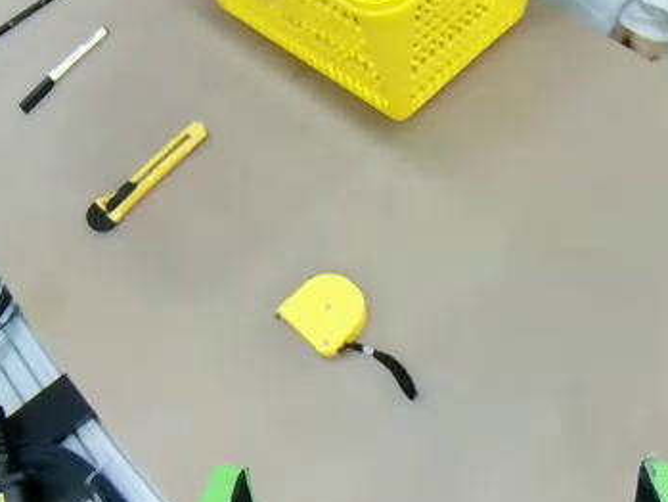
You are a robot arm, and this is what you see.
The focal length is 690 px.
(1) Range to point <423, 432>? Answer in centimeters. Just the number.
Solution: 50.5
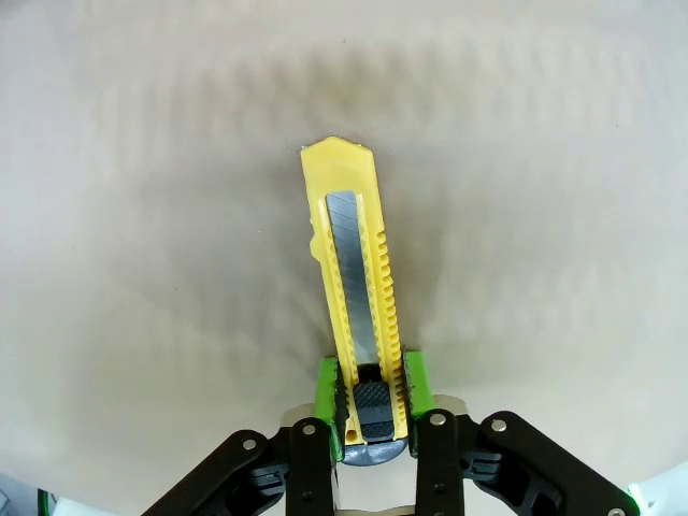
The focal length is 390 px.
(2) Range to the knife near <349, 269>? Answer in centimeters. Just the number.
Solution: 12.6
